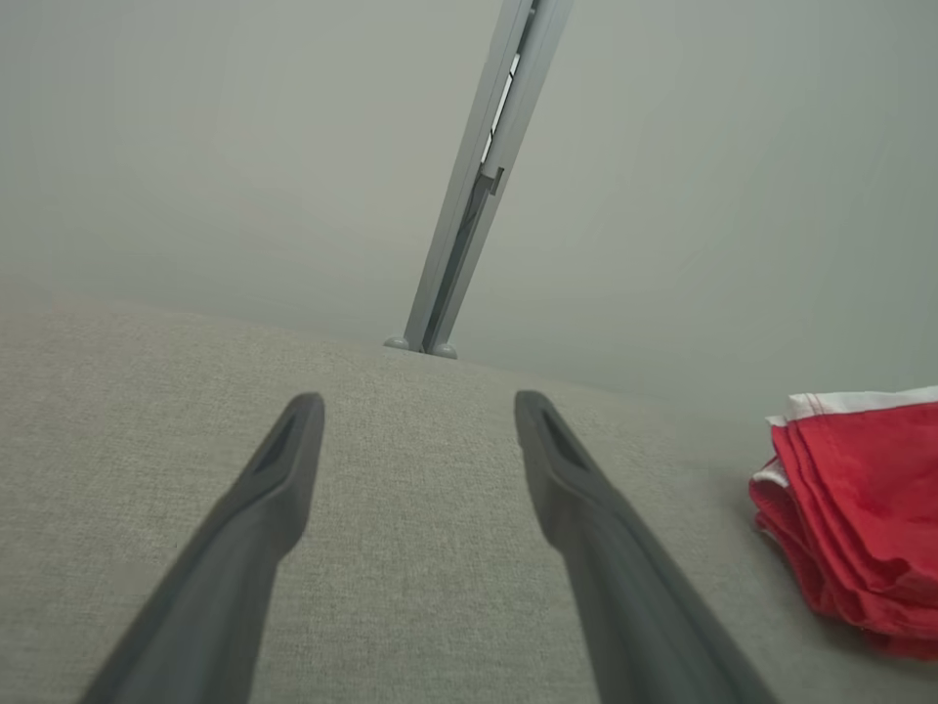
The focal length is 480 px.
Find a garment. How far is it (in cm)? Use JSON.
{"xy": [916, 541], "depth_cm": 23.7}
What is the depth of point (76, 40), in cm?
48.5
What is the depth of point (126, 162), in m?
0.55
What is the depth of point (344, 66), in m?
0.53
